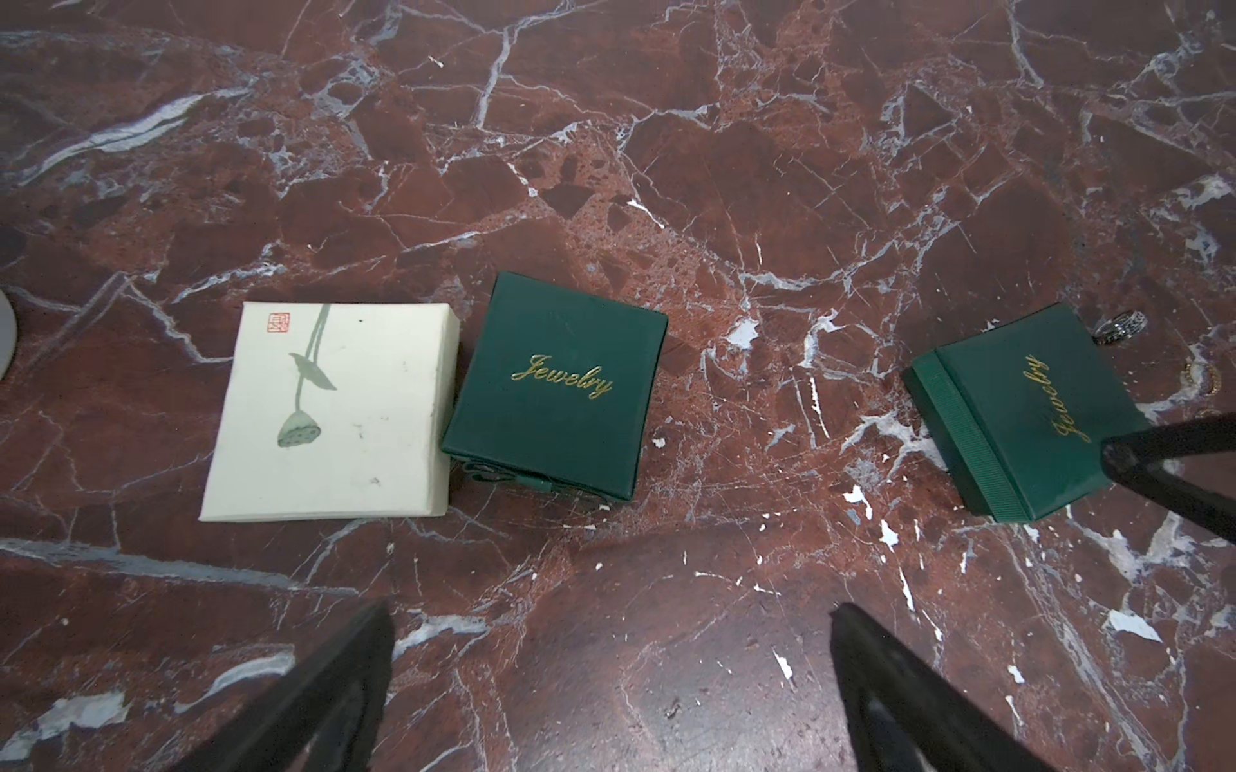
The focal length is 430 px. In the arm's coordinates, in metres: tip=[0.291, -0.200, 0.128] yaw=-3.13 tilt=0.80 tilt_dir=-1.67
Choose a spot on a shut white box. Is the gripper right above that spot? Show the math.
Shut white box: pixel (334, 413)
Spot straight below the gripper: (588, 582)
Error right in the picture ≈ -0.109 m
Error up in the picture ≈ 0.065 m
Picture right, in the arm's axes = (cos(yaw), sin(yaw)) = (cos(-3.13), sin(-3.13)) = (-1.000, -0.012)
Picture up, in the arm's axes = (-sin(yaw), cos(yaw)) = (0.012, -1.000)
Move = error right × picture right + error up × picture up = -0.109 × (-1.000, -0.012) + 0.065 × (0.012, -1.000) = (0.110, -0.064) m
New position = tip + move = (0.291, -0.200) + (0.110, -0.064) = (0.401, -0.264) m
Length of the move = √(0.110² + (-0.064)²) = 0.127 m
Lined up (within 0.02 m)? 0.127 ≥ 0.02, so no
